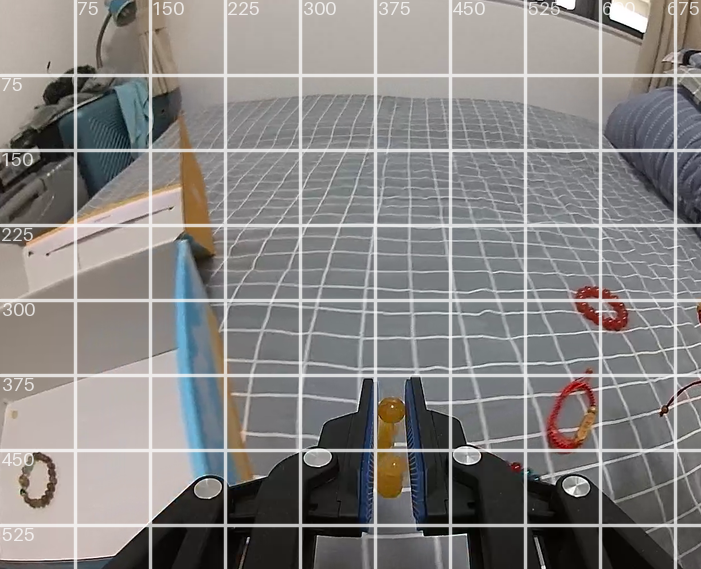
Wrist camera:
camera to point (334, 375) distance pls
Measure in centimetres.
30 cm
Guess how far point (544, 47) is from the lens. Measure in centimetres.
83 cm
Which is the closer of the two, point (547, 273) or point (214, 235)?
point (547, 273)
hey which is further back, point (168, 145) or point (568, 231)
point (168, 145)
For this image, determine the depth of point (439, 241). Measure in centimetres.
47 cm
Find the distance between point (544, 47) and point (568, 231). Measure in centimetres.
82 cm
